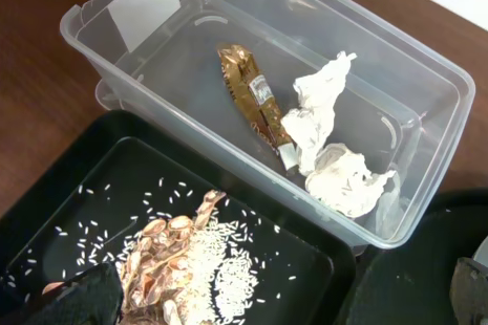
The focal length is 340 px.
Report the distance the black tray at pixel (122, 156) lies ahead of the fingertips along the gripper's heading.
230 millimeters.
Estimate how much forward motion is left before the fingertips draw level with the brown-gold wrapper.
283 millimeters.
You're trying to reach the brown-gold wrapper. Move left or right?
Left.
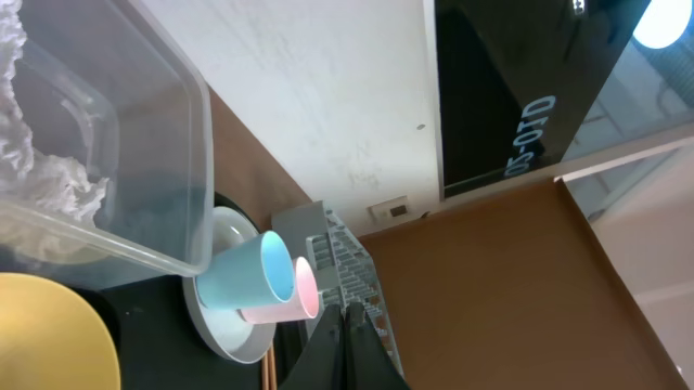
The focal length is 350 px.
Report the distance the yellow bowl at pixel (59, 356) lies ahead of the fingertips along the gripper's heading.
63 millimeters.
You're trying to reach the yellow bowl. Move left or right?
Left.
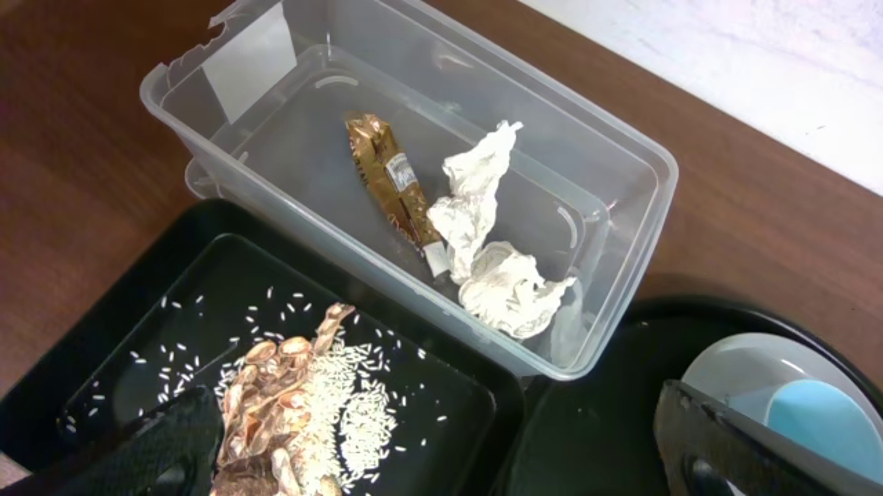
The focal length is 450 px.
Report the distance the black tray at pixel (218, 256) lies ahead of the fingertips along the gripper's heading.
228 millimeters.
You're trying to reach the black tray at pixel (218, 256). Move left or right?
Left.
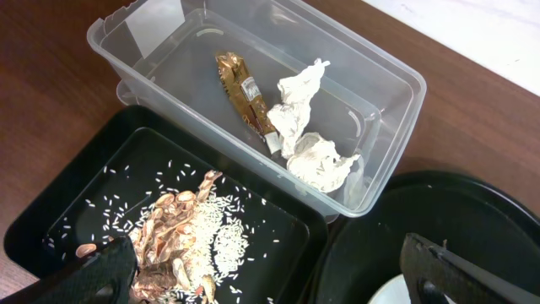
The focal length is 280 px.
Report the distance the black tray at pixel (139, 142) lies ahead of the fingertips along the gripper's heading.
233 millimeters.
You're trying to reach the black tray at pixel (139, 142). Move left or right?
Left.
